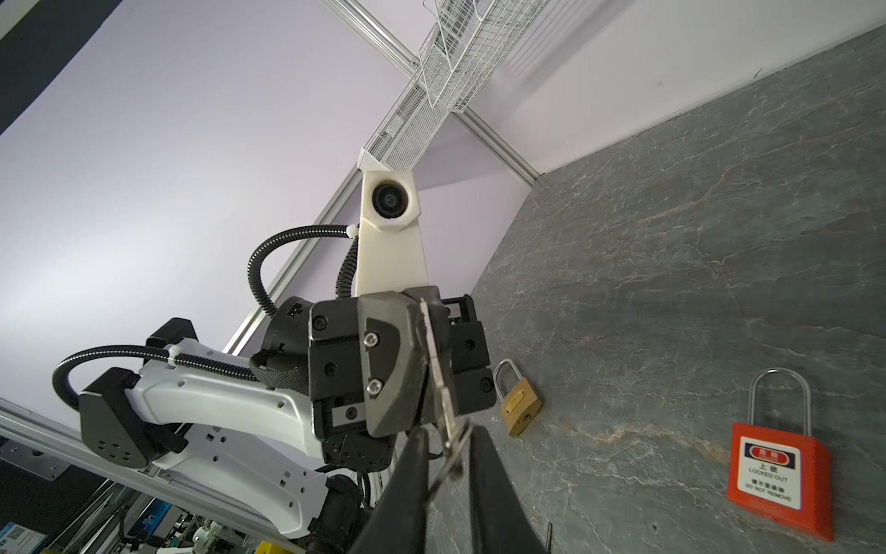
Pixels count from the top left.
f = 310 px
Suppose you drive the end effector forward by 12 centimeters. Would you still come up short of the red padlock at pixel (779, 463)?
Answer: no
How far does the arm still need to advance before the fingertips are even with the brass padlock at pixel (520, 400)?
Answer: About 21.7 centimeters along the axis.
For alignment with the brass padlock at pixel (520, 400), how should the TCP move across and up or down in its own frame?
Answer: It's 9.6 centimeters to the right and 23.2 centimeters down in the gripper's frame.
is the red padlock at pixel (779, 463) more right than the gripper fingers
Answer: yes
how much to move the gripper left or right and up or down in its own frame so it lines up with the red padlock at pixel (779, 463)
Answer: The alignment correction needed for the red padlock at pixel (779, 463) in gripper coordinates is 19.7 centimeters to the right and 9.3 centimeters down.
